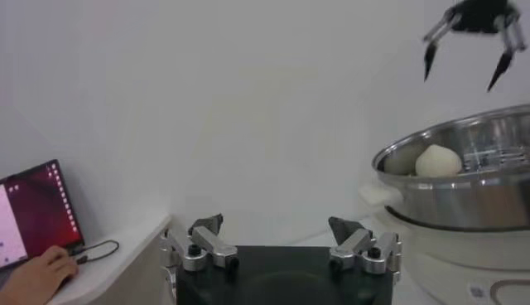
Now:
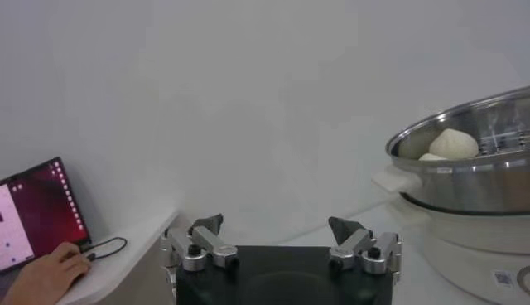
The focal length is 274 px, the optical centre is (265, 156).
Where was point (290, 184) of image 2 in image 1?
[282, 193]
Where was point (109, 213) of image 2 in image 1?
[103, 216]
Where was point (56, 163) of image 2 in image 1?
[53, 165]
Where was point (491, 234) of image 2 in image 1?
[466, 249]
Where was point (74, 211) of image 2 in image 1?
[69, 213]
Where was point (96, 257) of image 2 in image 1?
[88, 259]
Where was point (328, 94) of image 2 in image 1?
[321, 106]
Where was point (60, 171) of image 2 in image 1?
[56, 173]
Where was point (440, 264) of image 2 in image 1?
[422, 277]
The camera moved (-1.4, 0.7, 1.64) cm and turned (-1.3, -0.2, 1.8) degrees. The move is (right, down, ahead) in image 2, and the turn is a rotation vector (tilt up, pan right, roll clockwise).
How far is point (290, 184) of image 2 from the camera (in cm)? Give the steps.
Match in image 1: (282, 193)
Lens distortion: small
Corrected for the turn = (282, 193) rotated by (1.3, 0.2, -1.8) degrees = (284, 186)
Disparity in x = 284 - 290 = -6 px, too small to triangulate
Depth by eye ~ 74.1 cm
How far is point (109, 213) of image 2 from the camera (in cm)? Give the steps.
Match in image 1: (103, 216)
Lens distortion: small
Corrected for the turn = (103, 216) rotated by (1.3, 0.2, -1.8) degrees = (107, 214)
Disparity in x = 107 - 109 = -2 px, too small to triangulate
Depth by eye ~ 76.8 cm
